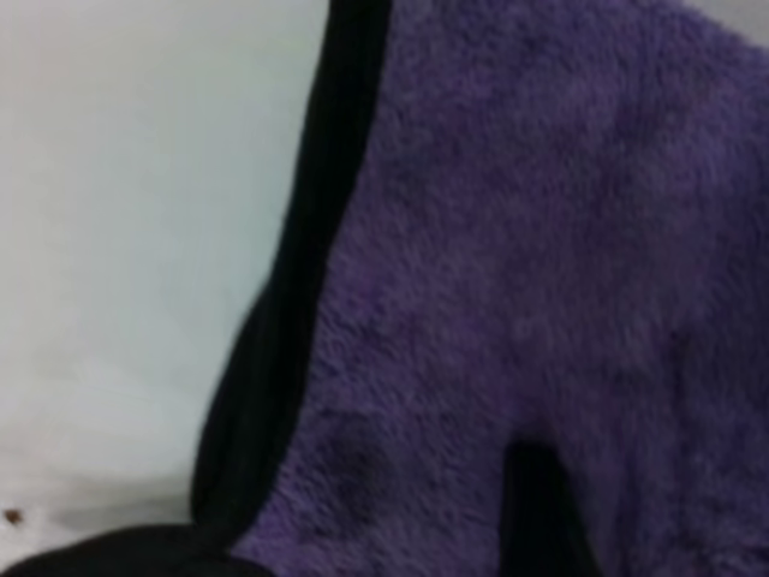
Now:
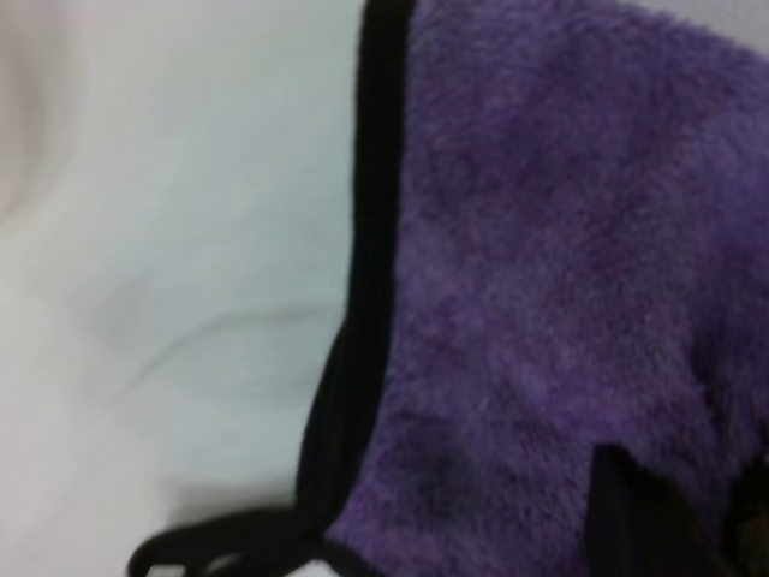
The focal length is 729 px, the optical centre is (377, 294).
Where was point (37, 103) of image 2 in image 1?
out of view
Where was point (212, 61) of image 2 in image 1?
out of view
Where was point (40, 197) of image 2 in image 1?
out of view
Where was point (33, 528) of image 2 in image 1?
out of view
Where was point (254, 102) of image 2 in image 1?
out of view
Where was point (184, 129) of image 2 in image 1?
out of view
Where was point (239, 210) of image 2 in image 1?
out of view
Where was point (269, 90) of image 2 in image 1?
out of view
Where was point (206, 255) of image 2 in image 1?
out of view
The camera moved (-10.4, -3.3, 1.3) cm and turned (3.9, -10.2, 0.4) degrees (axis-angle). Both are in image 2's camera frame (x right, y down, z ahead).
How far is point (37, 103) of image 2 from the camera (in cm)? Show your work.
Same point in image 1: out of view, so can't triangulate
Depth ≈ 15.3 cm
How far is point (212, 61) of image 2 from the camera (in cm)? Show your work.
Same point in image 1: out of view, so can't triangulate
Depth ≈ 13.9 cm
